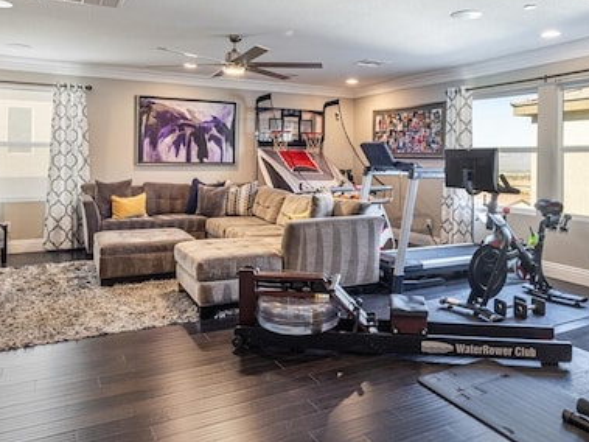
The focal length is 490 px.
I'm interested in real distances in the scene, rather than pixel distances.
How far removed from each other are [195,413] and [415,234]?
17.5 feet

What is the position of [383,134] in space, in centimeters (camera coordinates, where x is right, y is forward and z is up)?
(147, 797, 142)

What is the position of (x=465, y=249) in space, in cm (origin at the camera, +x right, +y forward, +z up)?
(201, 565, -34)

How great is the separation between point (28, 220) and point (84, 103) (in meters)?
1.75

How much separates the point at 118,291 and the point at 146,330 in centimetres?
116

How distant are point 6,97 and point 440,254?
234 inches

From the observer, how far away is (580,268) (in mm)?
5118

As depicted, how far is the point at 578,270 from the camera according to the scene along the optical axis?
5.12 meters

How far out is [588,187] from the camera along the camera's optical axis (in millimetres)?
5083

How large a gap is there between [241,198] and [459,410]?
16.0 ft

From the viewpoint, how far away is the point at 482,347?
10.0 feet

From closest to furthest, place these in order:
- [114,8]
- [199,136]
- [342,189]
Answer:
[114,8]
[342,189]
[199,136]

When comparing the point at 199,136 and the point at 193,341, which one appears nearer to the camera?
the point at 193,341

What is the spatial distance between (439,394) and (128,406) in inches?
64.8

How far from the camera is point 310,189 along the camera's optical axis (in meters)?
6.30

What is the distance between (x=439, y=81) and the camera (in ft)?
22.4

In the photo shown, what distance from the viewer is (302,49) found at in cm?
546

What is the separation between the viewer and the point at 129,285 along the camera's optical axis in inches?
197

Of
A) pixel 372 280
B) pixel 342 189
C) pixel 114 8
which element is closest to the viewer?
pixel 114 8

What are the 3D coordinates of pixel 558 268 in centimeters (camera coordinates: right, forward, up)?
(296, 532, -53)

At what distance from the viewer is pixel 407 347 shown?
124 inches

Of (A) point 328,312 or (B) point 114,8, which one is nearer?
(A) point 328,312

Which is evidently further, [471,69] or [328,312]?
[471,69]
